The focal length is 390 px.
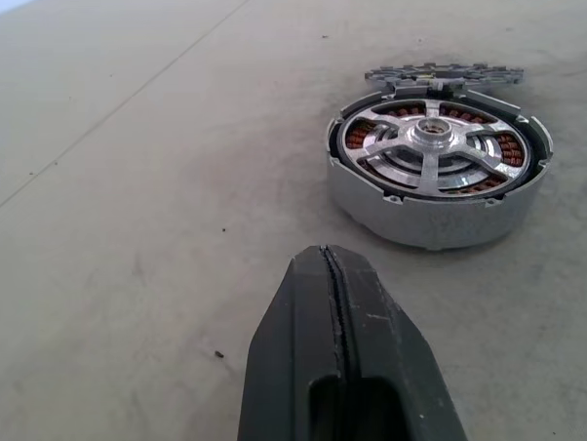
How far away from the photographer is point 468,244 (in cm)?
14.9

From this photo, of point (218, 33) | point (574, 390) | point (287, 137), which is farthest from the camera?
point (218, 33)

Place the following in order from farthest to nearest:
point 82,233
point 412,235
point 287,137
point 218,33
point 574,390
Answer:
point 218,33
point 287,137
point 82,233
point 412,235
point 574,390

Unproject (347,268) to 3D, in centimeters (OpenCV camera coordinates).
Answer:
(1.1, 1.0, 7.8)

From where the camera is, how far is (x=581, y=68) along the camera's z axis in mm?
251

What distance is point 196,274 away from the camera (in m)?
0.16

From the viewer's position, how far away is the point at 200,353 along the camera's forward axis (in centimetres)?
13.4

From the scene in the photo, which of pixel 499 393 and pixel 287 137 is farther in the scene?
pixel 287 137

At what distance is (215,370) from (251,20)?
37.5 cm

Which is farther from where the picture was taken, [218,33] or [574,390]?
[218,33]

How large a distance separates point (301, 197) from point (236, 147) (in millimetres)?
63

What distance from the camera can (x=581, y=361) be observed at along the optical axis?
0.12m

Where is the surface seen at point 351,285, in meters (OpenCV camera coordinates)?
(0.011, 0.012, 0.073)

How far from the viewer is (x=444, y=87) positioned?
0.20 meters

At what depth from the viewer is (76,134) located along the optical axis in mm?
260

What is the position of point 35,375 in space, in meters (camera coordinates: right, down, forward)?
(-0.094, 0.057, 0.135)

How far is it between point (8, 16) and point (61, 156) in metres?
0.45

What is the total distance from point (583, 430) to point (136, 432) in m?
0.13

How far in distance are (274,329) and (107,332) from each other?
107 millimetres

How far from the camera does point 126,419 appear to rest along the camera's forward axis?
119mm

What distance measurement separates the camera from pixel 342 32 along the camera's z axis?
1.117 ft

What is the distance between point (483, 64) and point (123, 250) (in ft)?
0.80
